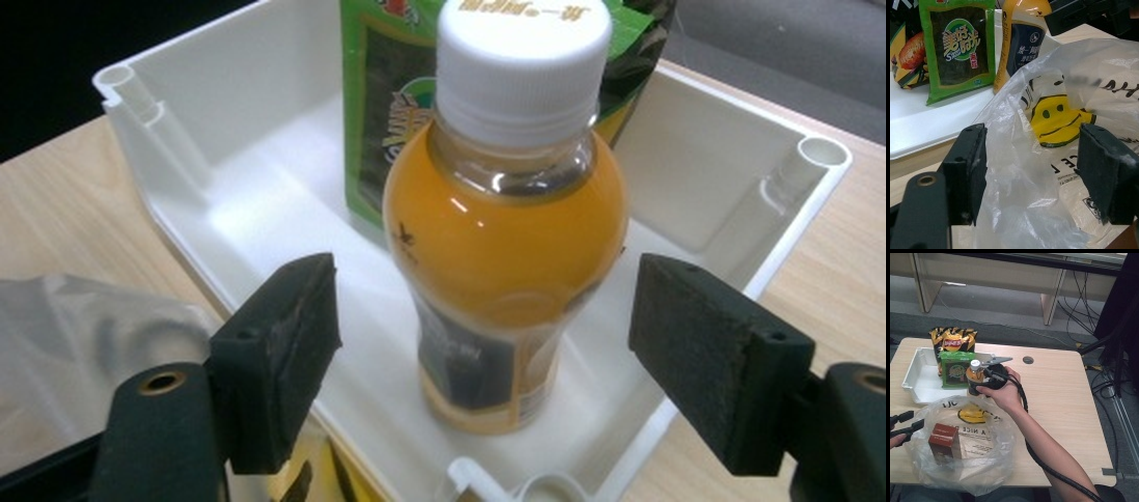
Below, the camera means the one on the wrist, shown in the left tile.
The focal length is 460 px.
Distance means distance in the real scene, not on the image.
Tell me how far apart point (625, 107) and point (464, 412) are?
0.453 feet

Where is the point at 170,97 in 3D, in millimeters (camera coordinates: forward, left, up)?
(254, 153, 87)

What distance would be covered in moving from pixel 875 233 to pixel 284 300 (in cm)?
30.3

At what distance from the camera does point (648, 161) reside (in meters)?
0.233

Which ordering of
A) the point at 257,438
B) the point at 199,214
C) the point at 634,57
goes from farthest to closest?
the point at 199,214
the point at 634,57
the point at 257,438

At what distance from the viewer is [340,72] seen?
32.8 cm

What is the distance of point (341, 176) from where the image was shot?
0.288 meters

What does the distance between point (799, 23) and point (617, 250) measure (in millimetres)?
1860

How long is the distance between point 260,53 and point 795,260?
0.325m

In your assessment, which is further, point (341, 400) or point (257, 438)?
point (341, 400)

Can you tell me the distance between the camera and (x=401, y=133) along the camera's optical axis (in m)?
0.202

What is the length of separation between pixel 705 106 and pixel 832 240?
0.376 ft

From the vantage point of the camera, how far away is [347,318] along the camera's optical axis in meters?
0.232

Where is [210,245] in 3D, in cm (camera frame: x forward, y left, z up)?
(24.9, 12.7, 0.3)

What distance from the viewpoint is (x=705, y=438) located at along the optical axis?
79 millimetres

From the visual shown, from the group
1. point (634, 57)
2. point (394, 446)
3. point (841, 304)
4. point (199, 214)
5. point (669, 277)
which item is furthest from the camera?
point (199, 214)

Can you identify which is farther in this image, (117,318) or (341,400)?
(117,318)

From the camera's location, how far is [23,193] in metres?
0.298

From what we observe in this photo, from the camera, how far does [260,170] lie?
294mm

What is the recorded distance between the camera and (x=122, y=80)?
233mm

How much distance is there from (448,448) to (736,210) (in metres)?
0.173

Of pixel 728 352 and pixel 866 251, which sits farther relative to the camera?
pixel 866 251

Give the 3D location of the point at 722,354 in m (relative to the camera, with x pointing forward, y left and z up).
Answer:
(0.074, -0.046, -0.017)
